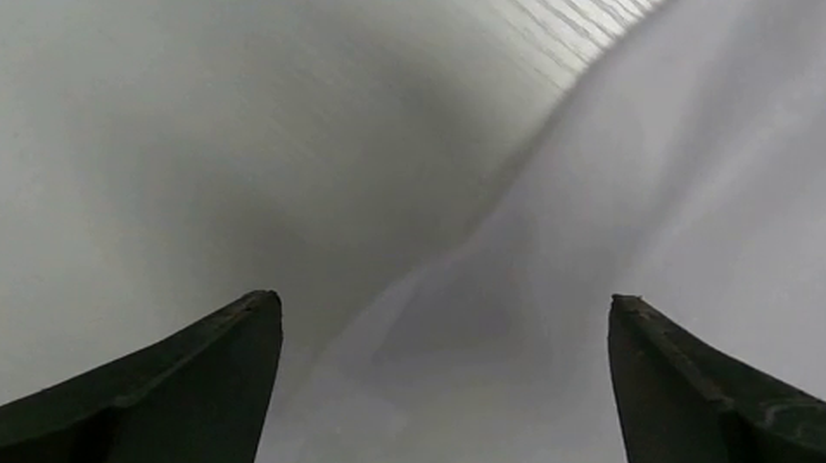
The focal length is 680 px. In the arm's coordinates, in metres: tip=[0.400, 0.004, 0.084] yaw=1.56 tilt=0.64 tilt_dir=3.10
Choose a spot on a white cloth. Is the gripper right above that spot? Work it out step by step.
White cloth: at (792, 164)
Spot straight below the gripper: (446, 233)
Gap right in the picture ≈ 0.106 m
Gap up in the picture ≈ 0.022 m
Picture right, in the arm's axes = (cos(yaw), sin(yaw)) = (cos(1.56), sin(1.56)) = (0.011, 1.000)
Picture up, in the arm's axes = (-sin(yaw), cos(yaw)) = (-1.000, 0.011)
Move = gap right * picture right + gap up * picture up = 0.106 * (0.011, 1.000) + 0.022 * (-1.000, 0.011) = (-0.021, 0.106) m
Goal = tip + move = (0.400, 0.004) + (-0.021, 0.106) = (0.379, 0.110) m
Length of the move = sqrt((-0.021)^2 + 0.106^2) = 0.108 m
Lined up (within 0.02 m)? 0.108 >= 0.02, so no
